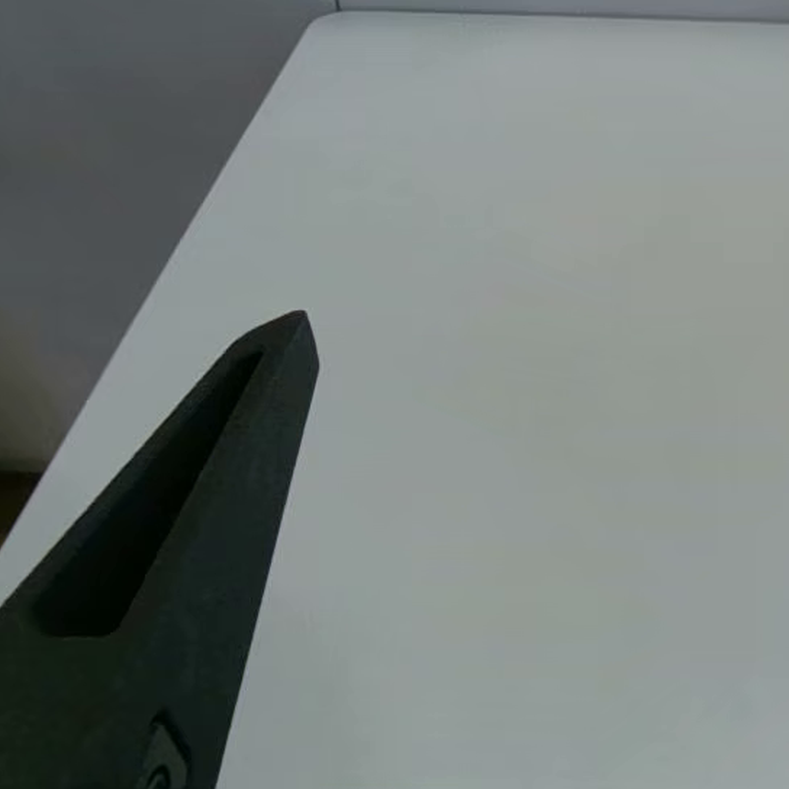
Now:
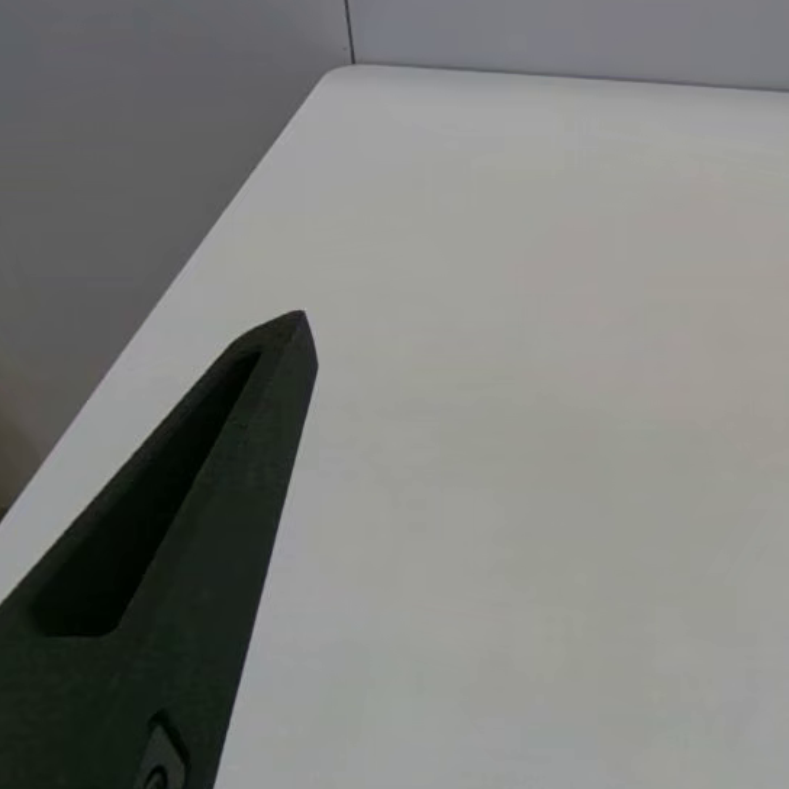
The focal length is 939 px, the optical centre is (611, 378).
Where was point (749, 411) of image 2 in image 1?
[735, 355]
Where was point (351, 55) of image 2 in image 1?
[335, 0]
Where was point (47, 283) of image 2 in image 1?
[49, 240]
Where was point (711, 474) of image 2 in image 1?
[700, 419]
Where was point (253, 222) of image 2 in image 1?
[249, 184]
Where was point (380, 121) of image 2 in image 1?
[367, 72]
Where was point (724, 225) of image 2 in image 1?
[710, 167]
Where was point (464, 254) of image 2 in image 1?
[457, 208]
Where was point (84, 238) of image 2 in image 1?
[83, 195]
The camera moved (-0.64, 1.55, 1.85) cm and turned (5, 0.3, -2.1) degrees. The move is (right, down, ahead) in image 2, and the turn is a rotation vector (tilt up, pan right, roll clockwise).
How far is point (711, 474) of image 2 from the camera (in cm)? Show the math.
Same point in image 1: (700, 419)
Lens distortion: small
With the camera's turn undone = (700, 419) rotated by (-5, -0.3, 2.1) degrees = (693, 505)
Parallax in y = 505 - 474 = 31 px
Pixels from centre = 505 - 378 = 127 px
Depth = (focal length × move down - pixels from centre × move ahead) / parallax = (939 × 1.55 - 127 × 1.85) / 31 = (1455.45 - 234.95) / 31 = 1220.5 / 31 = 39.4 cm
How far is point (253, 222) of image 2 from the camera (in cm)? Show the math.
Same point in image 1: (249, 184)
Lens distortion: small
With the camera's turn undone = (249, 184) rotated by (-5, -0.3, 2.1) degrees = (254, 255)
Parallax in y = 255 - 222 = 33 px
Pixels from centre = 255 - 378 = -123 px
Depth = (focal length × move down - pixels from centre × move ahead) / parallax = (939 × 1.55 - (-123) × 1.85) / 33 = (1455.45 - (-227.55)) / 33 = 1683 / 33 = 51.0 cm
